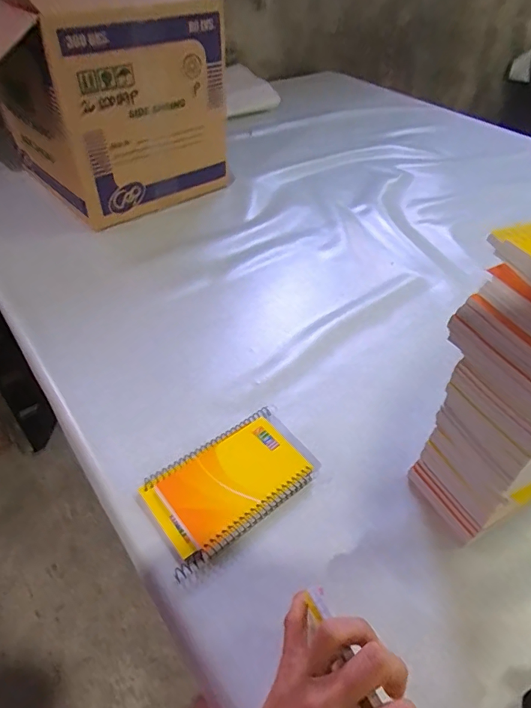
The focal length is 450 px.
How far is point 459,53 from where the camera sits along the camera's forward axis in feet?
6.085

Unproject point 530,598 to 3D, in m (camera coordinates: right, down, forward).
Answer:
(0.221, 0.204, 0.375)

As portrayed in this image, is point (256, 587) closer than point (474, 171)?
Yes

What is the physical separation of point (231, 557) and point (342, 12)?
1.712m

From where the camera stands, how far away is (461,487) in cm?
39.1

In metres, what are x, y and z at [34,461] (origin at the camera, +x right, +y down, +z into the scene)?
(-0.624, 0.291, 1.213)

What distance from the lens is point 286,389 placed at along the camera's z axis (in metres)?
0.529

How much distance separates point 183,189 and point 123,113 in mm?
163

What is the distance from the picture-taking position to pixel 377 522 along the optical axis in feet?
1.379

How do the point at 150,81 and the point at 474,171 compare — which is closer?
the point at 150,81

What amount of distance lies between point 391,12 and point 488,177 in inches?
40.27

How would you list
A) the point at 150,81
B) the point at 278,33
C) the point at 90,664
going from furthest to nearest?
the point at 278,33
the point at 90,664
the point at 150,81

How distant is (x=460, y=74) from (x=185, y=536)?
2.234m

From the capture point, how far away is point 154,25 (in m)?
0.637

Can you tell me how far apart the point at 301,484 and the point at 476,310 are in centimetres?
22.8

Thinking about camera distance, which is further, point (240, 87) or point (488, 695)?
point (240, 87)

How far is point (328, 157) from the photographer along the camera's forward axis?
989 millimetres

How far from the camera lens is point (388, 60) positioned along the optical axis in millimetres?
1713

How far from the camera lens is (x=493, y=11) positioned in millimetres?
1790

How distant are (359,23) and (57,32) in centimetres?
138.2

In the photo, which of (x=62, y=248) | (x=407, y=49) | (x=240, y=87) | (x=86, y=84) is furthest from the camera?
(x=407, y=49)

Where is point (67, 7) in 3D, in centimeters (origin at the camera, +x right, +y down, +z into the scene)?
(-23.5, -41.1, 53.2)

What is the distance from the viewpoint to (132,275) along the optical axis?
0.677m
